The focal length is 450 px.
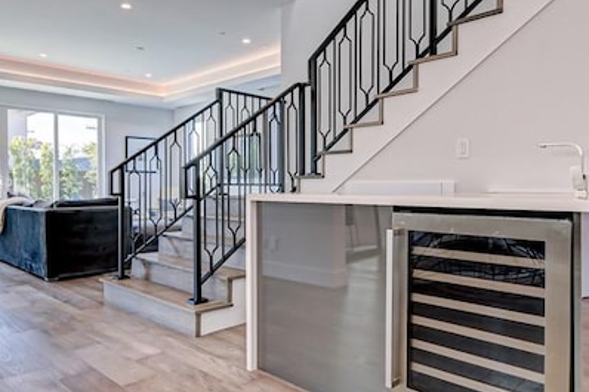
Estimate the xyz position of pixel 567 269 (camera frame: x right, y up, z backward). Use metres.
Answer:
(0.84, -0.23, -1.43)

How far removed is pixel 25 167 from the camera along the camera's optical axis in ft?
27.0

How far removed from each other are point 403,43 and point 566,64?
1446mm

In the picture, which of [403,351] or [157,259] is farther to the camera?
[157,259]

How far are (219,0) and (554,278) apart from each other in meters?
4.41

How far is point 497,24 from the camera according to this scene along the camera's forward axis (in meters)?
2.76

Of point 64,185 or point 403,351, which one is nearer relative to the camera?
point 403,351

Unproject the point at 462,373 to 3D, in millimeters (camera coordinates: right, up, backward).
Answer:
(617, -656, -1701)

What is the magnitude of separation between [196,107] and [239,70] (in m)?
2.53

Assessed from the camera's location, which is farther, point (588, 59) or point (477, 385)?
point (588, 59)

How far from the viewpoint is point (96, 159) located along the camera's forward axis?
30.7 feet

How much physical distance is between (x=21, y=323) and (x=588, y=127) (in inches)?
154

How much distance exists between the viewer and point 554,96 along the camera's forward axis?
2.62 metres

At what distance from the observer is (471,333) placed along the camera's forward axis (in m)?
1.67

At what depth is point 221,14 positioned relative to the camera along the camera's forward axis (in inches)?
205

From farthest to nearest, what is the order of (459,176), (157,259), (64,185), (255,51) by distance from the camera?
(64,185) > (255,51) > (157,259) > (459,176)

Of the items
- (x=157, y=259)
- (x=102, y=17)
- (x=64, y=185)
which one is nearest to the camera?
(x=157, y=259)

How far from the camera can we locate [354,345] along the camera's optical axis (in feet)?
6.64

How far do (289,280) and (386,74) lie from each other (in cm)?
262

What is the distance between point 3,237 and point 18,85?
3449mm

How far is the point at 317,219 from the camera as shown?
216 cm

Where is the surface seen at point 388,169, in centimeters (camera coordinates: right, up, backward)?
(68, 20, -330)

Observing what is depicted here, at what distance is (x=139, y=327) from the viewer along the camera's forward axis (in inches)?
125
